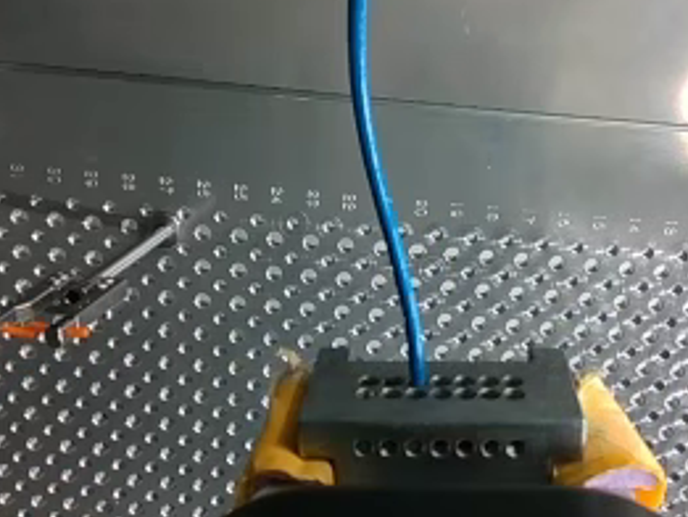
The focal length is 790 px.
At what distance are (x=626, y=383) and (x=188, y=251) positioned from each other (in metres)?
0.267

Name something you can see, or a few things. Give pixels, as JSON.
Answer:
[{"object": "grey multi-hole connector", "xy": [438, 415]}]

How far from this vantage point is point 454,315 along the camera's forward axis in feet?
1.487

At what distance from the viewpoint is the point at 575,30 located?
40.6cm

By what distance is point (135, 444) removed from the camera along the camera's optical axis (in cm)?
49.4

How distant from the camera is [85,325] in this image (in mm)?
311

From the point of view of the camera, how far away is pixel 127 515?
50.8cm

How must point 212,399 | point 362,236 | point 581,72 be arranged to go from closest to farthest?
1. point 581,72
2. point 362,236
3. point 212,399

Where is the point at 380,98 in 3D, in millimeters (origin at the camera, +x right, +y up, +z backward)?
(20, 85, -427)

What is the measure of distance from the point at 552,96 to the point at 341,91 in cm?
11.1

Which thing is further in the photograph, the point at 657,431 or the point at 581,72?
the point at 657,431

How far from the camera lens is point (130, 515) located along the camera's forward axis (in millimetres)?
508

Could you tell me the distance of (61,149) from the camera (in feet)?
1.474

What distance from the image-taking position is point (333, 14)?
416 millimetres

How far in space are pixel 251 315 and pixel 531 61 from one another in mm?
209

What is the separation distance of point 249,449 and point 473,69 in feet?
0.858

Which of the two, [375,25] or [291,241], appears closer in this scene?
[375,25]

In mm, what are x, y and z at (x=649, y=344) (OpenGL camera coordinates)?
(178, -50, -447)
